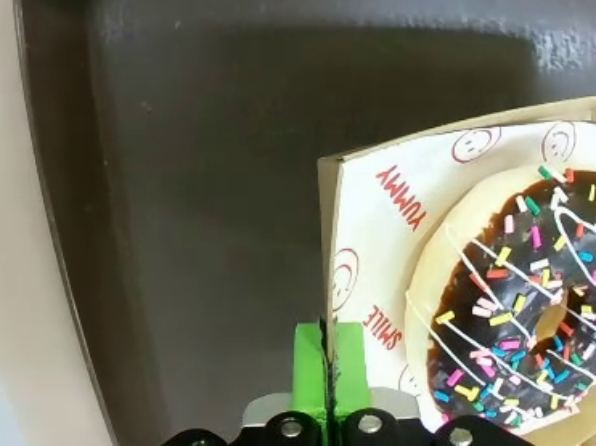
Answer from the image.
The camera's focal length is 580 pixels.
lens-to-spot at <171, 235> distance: 24.0 centimeters.
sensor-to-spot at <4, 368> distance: 27.4 centimeters.
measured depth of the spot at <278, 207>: 23.8 centimeters.
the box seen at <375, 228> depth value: 14.5 centimeters.
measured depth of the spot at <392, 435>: 10.1 centimeters.
